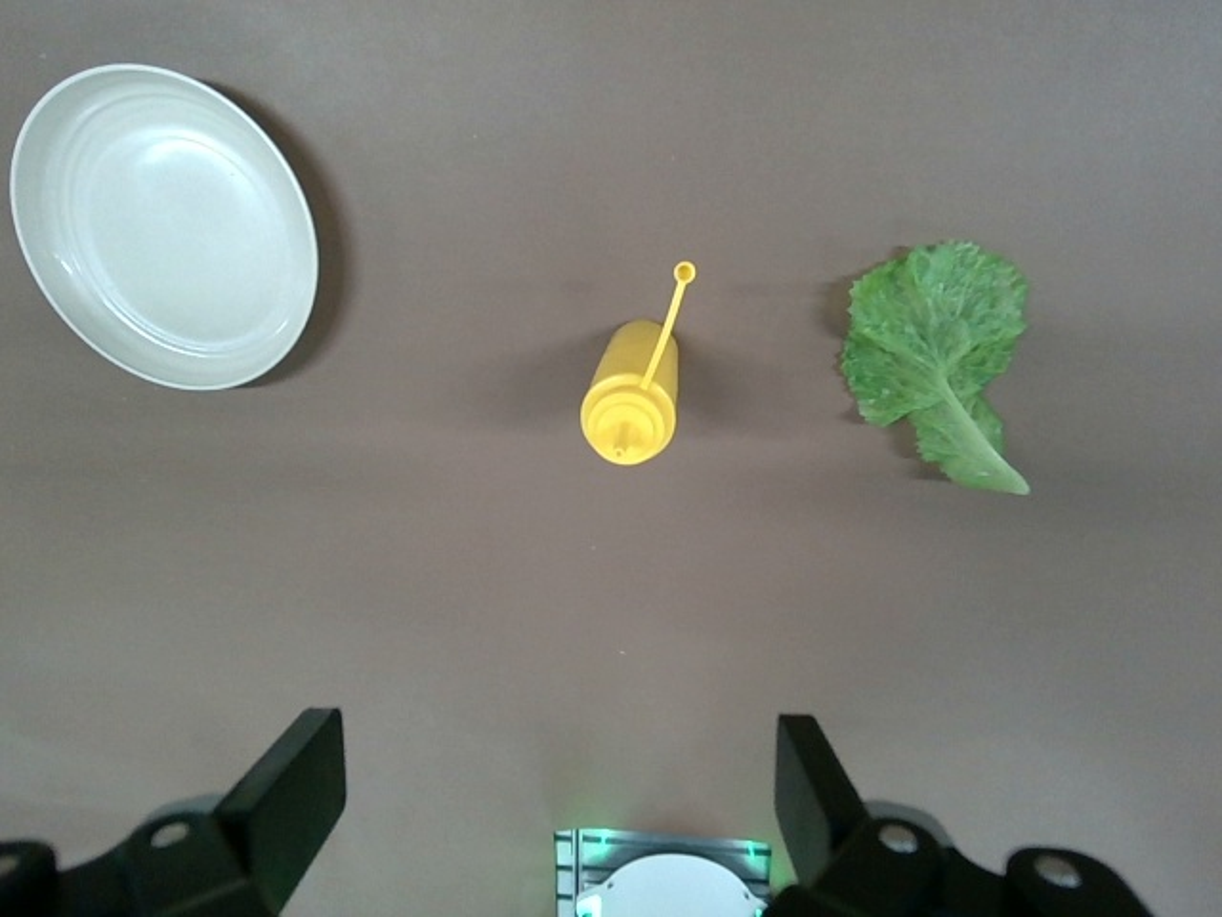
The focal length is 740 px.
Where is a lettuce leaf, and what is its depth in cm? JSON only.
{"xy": [936, 354], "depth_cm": 45.7}
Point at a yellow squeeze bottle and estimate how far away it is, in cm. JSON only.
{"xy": [631, 392], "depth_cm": 35.3}
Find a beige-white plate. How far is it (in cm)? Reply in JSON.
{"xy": [163, 226], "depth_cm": 48.2}
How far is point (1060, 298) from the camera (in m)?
0.462
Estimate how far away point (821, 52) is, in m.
0.421
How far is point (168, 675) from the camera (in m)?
0.635
